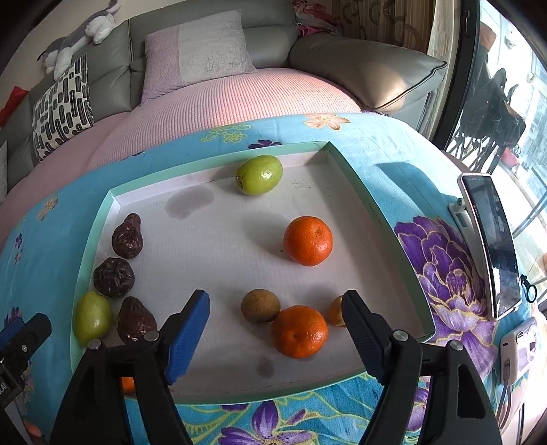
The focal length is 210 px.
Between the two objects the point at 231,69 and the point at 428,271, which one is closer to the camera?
the point at 428,271

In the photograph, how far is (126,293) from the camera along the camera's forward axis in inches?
6.28

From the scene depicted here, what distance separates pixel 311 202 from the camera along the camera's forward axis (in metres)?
0.22

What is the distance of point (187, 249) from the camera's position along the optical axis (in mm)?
189

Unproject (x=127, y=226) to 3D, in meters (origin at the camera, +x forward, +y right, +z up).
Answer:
(0.177, -0.146, -0.001)

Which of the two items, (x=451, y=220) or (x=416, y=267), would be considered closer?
(x=416, y=267)

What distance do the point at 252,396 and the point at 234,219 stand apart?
15.7cm

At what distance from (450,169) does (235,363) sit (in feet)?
1.30

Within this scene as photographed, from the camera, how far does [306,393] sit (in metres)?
0.11

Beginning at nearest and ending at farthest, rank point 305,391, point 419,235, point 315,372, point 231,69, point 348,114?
point 305,391 < point 315,372 < point 419,235 < point 348,114 < point 231,69

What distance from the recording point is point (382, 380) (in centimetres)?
5.5

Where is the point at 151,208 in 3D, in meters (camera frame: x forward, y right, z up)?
(0.227, -0.148, 0.019)

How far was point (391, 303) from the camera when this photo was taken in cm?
14.5

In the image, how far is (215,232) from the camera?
19.9 cm

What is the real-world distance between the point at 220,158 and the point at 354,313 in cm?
21.1

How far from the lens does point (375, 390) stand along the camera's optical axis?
0.10 metres

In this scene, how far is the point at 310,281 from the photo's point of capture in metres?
0.16

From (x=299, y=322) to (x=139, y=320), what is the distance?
0.375 feet

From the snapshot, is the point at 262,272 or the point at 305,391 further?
the point at 262,272

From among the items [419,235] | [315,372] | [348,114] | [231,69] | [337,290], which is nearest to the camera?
[315,372]

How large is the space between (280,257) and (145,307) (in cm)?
13.0

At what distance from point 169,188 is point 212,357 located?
199mm

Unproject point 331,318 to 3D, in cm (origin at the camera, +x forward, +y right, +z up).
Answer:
(13.4, 4.1, -6.6)
